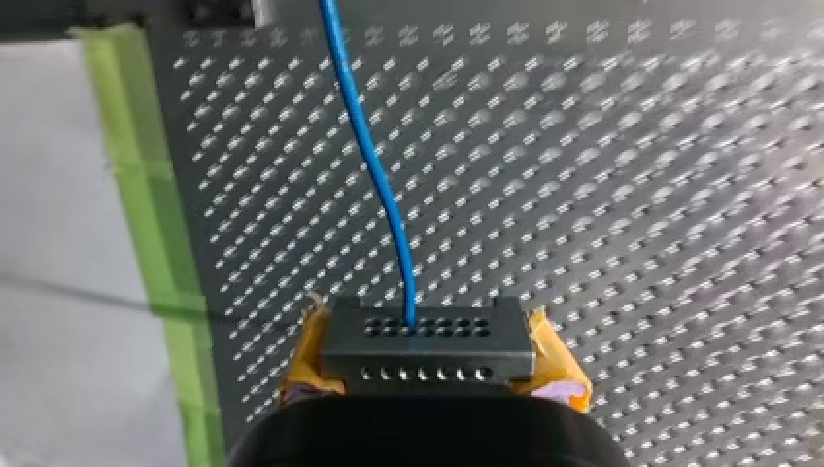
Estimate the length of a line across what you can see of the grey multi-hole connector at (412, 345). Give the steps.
True size ≈ 4.0 cm
Edges: (323, 345), (531, 345)
Size in pixels = 531 − 323 = 208 px
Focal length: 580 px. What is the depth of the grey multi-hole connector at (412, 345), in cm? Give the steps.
Depth = focal length × true size ÷ size in pixels = 580 × 4.0 ÷ 208 = 11.2 cm
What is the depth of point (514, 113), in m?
0.32
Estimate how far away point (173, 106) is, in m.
0.38
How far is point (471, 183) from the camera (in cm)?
34.7
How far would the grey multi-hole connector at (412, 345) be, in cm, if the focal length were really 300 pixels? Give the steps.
Depth = focal length × true size ÷ size in pixels = 300 × 4.0 ÷ 208 = 5.8 cm
